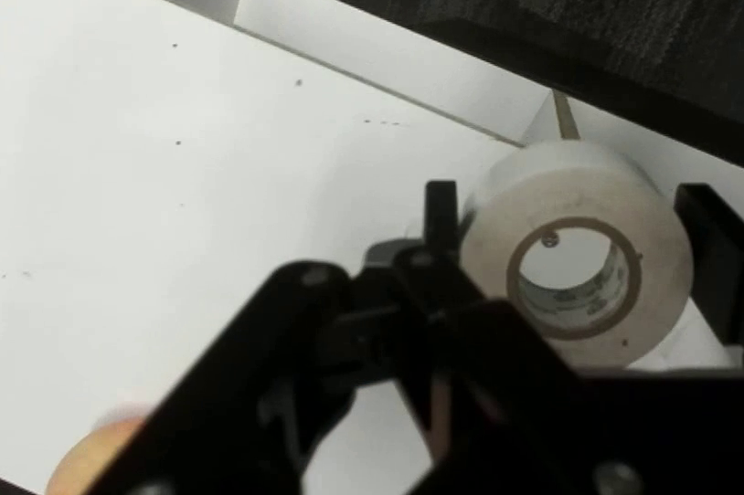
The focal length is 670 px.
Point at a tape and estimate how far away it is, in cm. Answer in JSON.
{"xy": [574, 247], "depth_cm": 30.5}
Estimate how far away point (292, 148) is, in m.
0.310
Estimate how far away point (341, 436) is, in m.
0.348
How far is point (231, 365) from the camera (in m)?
0.093
